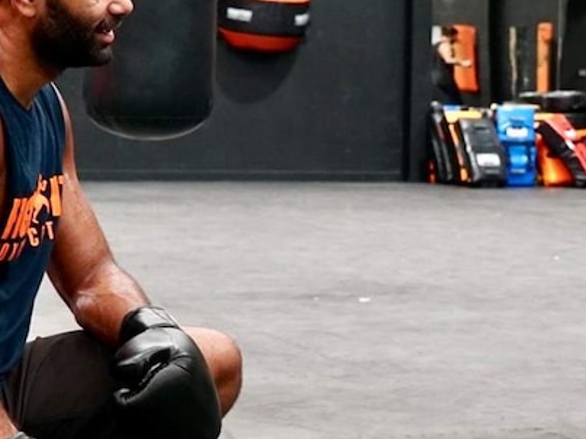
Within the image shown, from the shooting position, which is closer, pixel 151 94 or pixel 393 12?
pixel 151 94

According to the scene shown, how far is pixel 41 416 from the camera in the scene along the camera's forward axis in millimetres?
2483

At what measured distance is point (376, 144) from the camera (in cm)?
1405

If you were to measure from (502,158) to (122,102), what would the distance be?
334 inches

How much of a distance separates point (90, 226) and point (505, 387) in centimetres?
238

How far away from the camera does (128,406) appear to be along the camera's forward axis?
7.61 ft

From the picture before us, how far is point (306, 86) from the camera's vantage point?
1377 centimetres

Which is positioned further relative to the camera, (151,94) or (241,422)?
(151,94)

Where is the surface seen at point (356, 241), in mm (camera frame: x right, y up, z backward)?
(362, -125, -8904)

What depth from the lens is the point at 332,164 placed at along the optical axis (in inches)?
549

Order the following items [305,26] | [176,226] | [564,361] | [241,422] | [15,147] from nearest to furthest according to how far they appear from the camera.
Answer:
1. [15,147]
2. [241,422]
3. [564,361]
4. [176,226]
5. [305,26]

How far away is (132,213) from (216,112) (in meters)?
3.45

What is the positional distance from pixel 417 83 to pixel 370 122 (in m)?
0.55

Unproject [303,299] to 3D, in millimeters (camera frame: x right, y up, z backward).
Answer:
(46, -340, -6618)

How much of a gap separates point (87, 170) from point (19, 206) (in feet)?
35.2

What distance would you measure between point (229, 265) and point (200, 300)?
1136mm

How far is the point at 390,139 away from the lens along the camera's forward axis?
555 inches

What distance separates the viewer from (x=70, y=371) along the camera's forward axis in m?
2.54

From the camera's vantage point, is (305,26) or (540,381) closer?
(540,381)

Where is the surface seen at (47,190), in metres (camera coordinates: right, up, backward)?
(-0.38, 0.04, -2.44)

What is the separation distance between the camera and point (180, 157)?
43.9 feet

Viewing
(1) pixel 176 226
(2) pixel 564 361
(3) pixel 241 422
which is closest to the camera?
(3) pixel 241 422

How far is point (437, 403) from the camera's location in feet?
14.9
